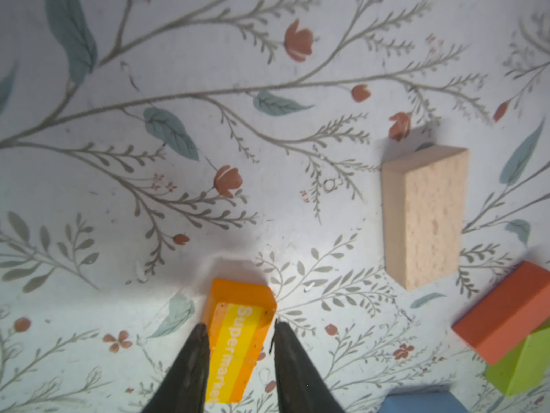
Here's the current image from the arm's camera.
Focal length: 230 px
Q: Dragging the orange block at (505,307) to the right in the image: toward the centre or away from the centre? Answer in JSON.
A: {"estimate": "away from the centre"}
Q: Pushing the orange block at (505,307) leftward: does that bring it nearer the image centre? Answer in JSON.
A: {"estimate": "yes"}
